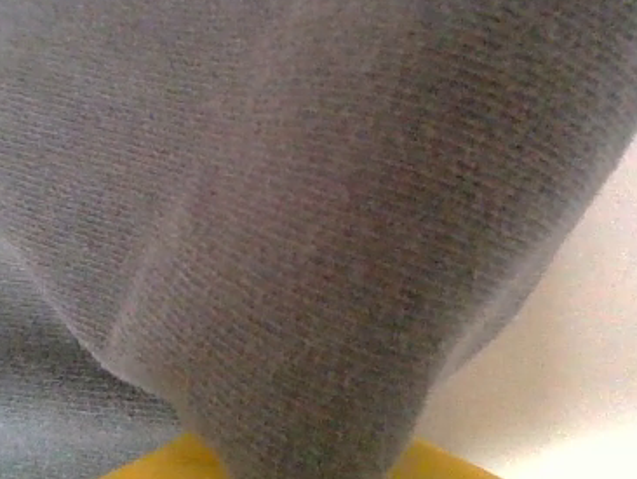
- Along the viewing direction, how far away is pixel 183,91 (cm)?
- 10.9 cm
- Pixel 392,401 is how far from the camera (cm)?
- 7.5 cm
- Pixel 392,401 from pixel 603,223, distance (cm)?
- 5.7 cm
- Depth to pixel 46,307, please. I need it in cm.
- 11.9 cm
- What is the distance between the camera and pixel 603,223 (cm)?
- 11.3 cm
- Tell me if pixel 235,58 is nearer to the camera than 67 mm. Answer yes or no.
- No
